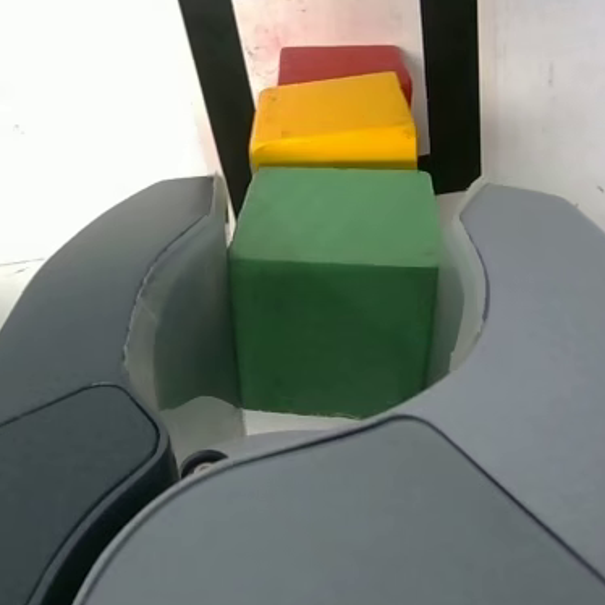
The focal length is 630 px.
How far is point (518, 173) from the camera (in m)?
0.239
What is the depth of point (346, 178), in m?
0.136
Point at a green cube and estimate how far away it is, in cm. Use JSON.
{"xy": [335, 249], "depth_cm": 11.6}
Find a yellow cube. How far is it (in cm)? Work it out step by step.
Location: (353, 120)
Endpoints: (254, 121), (411, 119)
Size in pixels = √((411 - 254)² + (121 - 119)²) = 157 px
Actual size ≈ 3.9 cm
Depth = focal length · actual size / size in pixels = 630 · 3.9 / 157 = 15.6 cm
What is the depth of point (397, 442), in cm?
6.1
